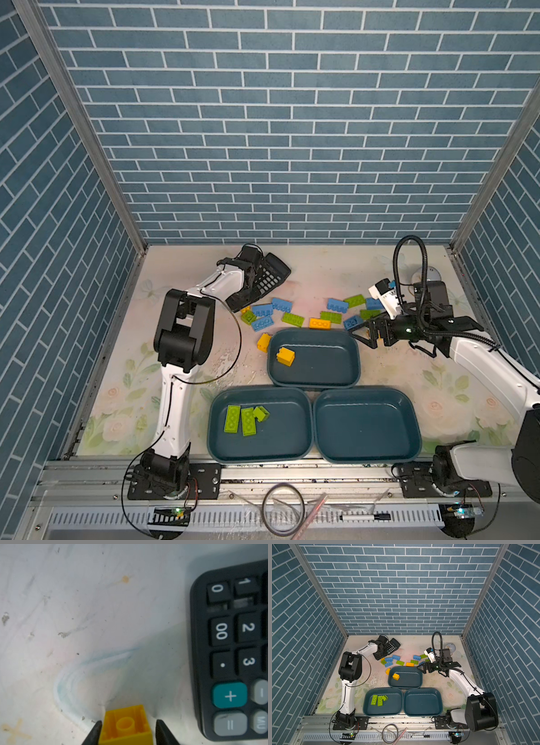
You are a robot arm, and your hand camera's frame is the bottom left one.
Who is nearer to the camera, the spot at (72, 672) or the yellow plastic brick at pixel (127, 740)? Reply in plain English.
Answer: The spot at (72, 672) and the yellow plastic brick at pixel (127, 740) differ in depth, and the closer of them is the yellow plastic brick at pixel (127, 740).
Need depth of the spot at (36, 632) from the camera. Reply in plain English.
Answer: The picture puts the spot at (36, 632) at a depth of 0.087 m.
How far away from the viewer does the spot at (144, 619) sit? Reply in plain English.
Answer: Relative to the camera, the spot at (144, 619) sits at a depth of 0.092 m.
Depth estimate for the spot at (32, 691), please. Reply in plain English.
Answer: The distance from the camera to the spot at (32, 691) is 0.088 m.
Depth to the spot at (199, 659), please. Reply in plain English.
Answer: The z-distance from the camera to the spot at (199, 659) is 0.084 m.
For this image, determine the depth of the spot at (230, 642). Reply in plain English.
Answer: Judging by eye, the spot at (230, 642) is 0.081 m from the camera.
